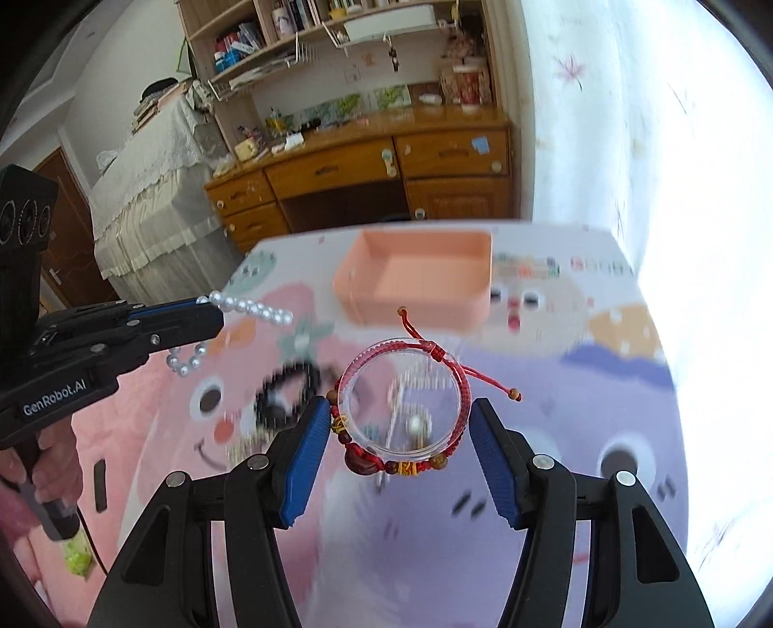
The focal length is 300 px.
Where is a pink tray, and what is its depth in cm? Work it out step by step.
Position in the image: (436, 273)
Opposite edges: (334, 276), (490, 281)
Apparent size = √((490 − 334)² + (281 − 276)²) = 156 px
Actual size ≈ 18.9 cm
Distance = focal length × actual size ÷ apparent size = 300 × 18.9 ÷ 156 = 36.3 cm
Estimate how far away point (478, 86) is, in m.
0.728
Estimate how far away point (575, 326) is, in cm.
28.6
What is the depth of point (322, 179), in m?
0.909
